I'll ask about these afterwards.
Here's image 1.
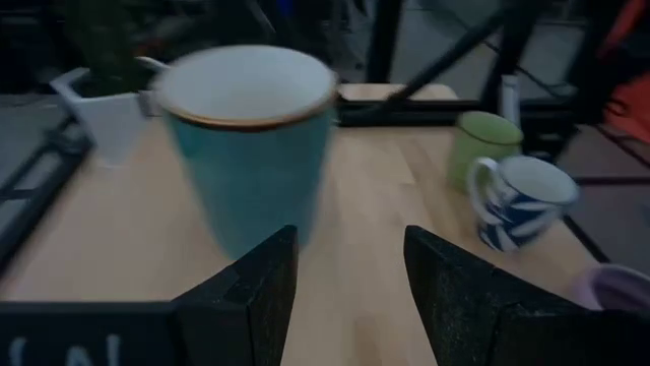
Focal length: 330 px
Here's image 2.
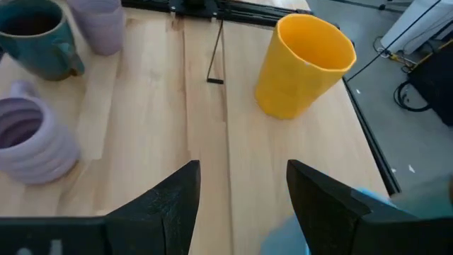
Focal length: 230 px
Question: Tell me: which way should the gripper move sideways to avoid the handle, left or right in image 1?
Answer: left

